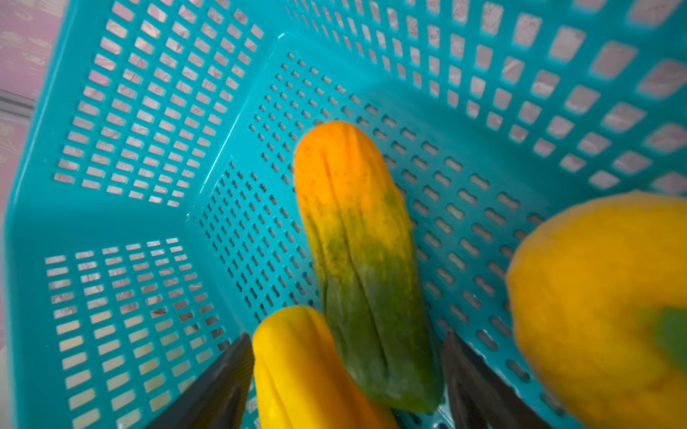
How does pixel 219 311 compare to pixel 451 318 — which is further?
pixel 219 311

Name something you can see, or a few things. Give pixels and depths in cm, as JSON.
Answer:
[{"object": "yellow fruit", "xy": [308, 371], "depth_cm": 10.9}, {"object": "orange-green fruit", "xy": [356, 241], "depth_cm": 10.2}]

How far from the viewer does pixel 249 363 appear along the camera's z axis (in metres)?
0.094

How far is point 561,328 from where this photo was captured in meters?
0.067

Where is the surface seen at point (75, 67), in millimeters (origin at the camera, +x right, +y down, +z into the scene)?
(-156, -77, 139)

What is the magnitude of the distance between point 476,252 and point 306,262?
10.4 cm

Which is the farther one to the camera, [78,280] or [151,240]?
[151,240]

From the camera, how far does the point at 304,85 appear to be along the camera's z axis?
182 mm

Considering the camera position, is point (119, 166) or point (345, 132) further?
point (119, 166)

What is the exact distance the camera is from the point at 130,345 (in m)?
0.148

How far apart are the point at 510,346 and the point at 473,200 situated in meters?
0.065

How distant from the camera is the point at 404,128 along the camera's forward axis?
5.57 inches

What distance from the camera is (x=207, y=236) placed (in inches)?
8.71

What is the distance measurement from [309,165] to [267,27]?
0.435 feet

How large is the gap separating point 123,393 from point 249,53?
0.722 feet

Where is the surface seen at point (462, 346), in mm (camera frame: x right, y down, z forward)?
(40, 44, 82)

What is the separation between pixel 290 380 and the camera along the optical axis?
0.106 meters

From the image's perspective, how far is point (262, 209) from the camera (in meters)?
0.191
